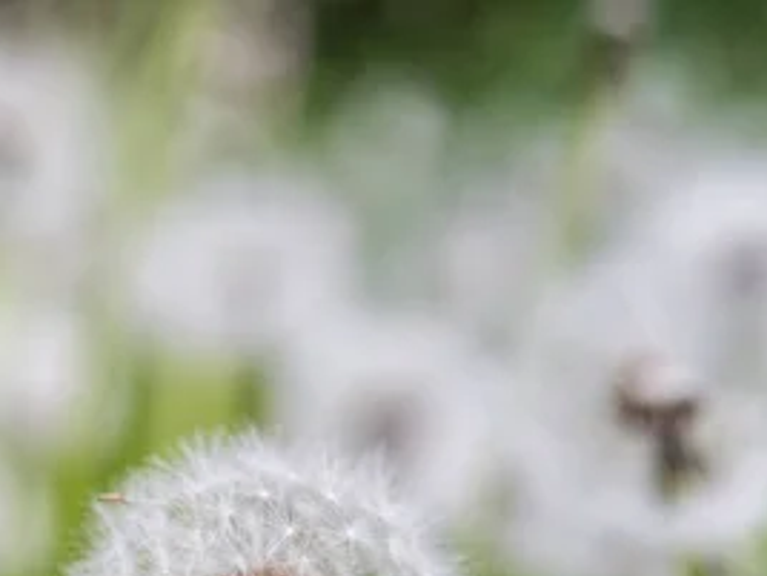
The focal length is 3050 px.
Can you estimate how wide the dandelion head center seen at (662, 419) actually is? Round it.

1 centimeter

Find the depth of the dandelion head center seen at (662, 419).
Options: 23 centimeters | 68 centimeters | 14 centimeters | 40 centimeters

40 centimeters

What is the real-world size of the dandelion head center seen at (662, 419) at its longest? Round it.

2 centimeters

